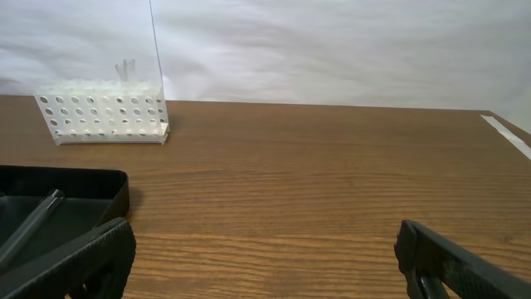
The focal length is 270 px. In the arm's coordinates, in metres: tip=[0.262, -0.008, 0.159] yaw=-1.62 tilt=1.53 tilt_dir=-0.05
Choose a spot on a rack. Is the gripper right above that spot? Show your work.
Rack: at (104, 112)
Going straight down, the gripper lands: below the image
Gap right in the image ≈ -0.259 m
Gap up in the image ≈ 0.330 m
Image right, in the arm's axes = (cos(yaw), sin(yaw)) = (cos(-1.62), sin(-1.62)) = (-0.049, -0.999)
Image up, in the arm's axes = (-sin(yaw), cos(yaw)) = (0.999, -0.049)
Move = gap right * image right + gap up * image up = -0.259 * (-0.049, -0.999) + 0.330 * (0.999, -0.049) = (0.342, 0.243) m
Target = tip + move = (0.262, -0.008) + (0.342, 0.243) = (0.604, 0.235) m
Distance to move = sqrt(0.342^2 + 0.243^2) = 0.420 m
Lined up (within 0.02 m)? 0.420 >= 0.02, so no
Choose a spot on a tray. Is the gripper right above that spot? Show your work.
Tray: at (92, 187)
Going straight down, the gripper lands: below the image
Gap right in the image ≈ -0.211 m
Gap up in the image ≈ 0.192 m
Image right, in the arm's axes = (cos(yaw), sin(yaw)) = (cos(-1.62), sin(-1.62)) = (-0.049, -0.999)
Image up, in the arm's axes = (-sin(yaw), cos(yaw)) = (0.999, -0.049)
Move = gap right * image right + gap up * image up = -0.211 * (-0.049, -0.999) + 0.192 * (0.999, -0.049) = (0.202, 0.201) m
Target = tip + move = (0.262, -0.008) + (0.202, 0.201) = (0.464, 0.193) m
Distance to move = sqrt(0.202^2 + 0.201^2) = 0.285 m
Lined up (within 0.02 m)? 0.285 >= 0.02, so no
